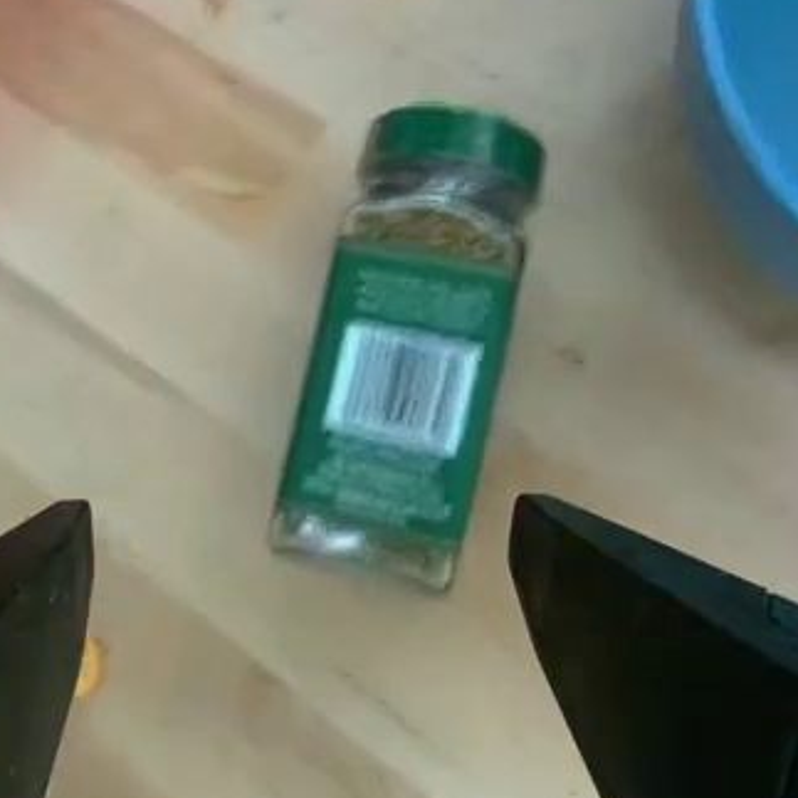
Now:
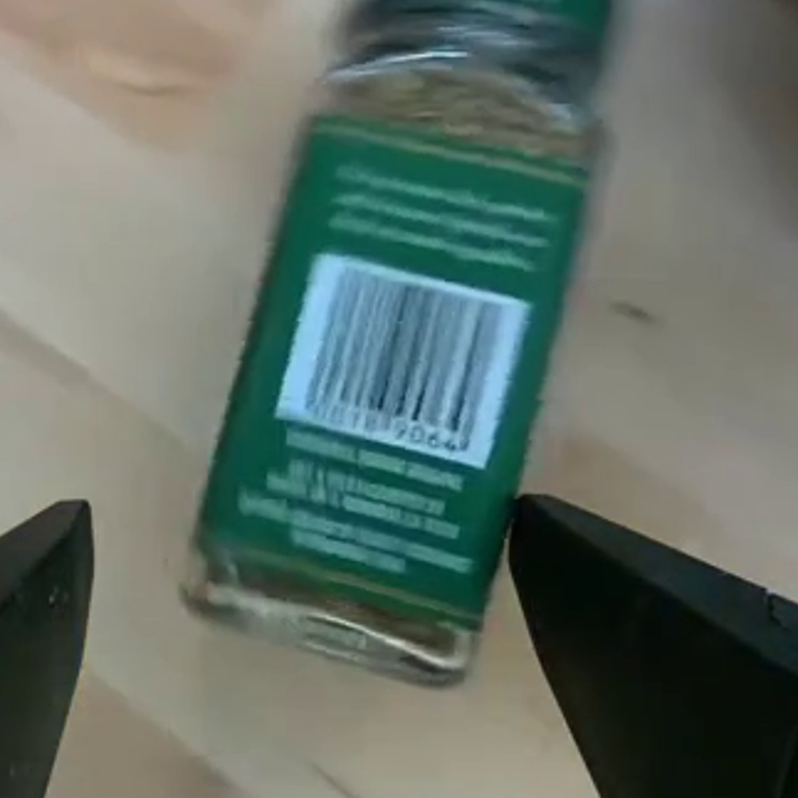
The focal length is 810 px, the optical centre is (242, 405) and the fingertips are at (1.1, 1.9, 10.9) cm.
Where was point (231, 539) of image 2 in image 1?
[297, 507]
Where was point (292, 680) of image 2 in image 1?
[333, 599]
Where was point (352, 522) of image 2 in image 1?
[372, 493]
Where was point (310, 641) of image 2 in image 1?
[345, 570]
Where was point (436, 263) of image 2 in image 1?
[420, 329]
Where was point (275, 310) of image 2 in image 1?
[322, 359]
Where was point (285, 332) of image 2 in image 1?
[328, 373]
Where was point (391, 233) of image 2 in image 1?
[392, 310]
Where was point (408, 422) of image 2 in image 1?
[406, 429]
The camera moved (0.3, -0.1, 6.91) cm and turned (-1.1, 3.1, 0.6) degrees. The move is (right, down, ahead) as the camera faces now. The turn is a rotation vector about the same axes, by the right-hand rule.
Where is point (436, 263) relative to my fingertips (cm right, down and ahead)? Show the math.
In image 1: (420, 329)
Lens distortion: small
With the camera's turn undone = (420, 329) rotated by (1.1, -3.1, -0.6) degrees = (374, 313)
Parallax in x = 374 - 436 = -62 px
Pixels from centre = 374 - 242 = 132 px
Depth = (focal length * move right - pixels from centre * move ahead) / parallax = (810 * 0.3 - 132 * 6.91) / (-62) = (243 - 912.12) / (-62) = -669.12 / (-62) = 10.8 cm
Right of the camera = (x - centre x) * depth / focal length = (436 - 242) * 10.8 / 810 = 2.6 cm
Down from the camera = (y - centre y) * depth / focal length = (263 - 405) * 10.8 / 810 = -1.9 cm
Offset = (right, down, depth) - fingertips = (2.6, -1.9, 10.8) - (1.1, 1.9, 10.9) = (1.5, -3.8, -0.1) cm
Would the fingertips close on that exact spot? no
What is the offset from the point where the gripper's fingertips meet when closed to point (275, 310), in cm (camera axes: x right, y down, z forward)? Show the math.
In image 1: (322, 359)
Lens distortion: small
With the camera's turn undone = (322, 359) rotated by (1.1, -3.1, -0.6) degrees = (277, 343)
Parallax in y = 343 - 310 = 33 px
Pixels from centre = 343 - 405 = -62 px
Depth = (focal length * move down - pixels from centre * move ahead) / parallax = (810 * (-0.1) - (-62) * 6.91) / 33 = (-81 - (-428.42)) / 33 = 347.42 / 33 = 10.5 cm
Right of the camera = (x - centre x) * depth / focal length = (275 - 242) * 10.5 / 810 = 0.4 cm
Down from the camera = (y - centre y) * depth / focal length = (310 - 405) * 10.5 / 810 = -1.2 cm
Offset = (right, down, depth) - fingertips = (0.4, -1.2, 10.5) - (1.1, 1.9, 10.9) = (-0.7, -3.1, -0.4) cm
Would the fingertips close on that exact spot? no
